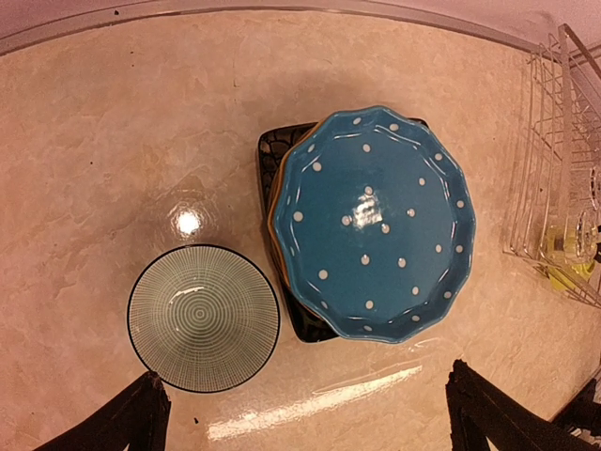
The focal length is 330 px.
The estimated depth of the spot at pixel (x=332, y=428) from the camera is 310 mm.
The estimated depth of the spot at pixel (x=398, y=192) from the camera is 282 mm.
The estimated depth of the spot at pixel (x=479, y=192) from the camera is 383 mm.
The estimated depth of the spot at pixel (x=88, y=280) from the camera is 249 mm.
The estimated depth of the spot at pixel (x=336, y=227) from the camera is 259 mm.
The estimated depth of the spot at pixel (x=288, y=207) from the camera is 244 mm.
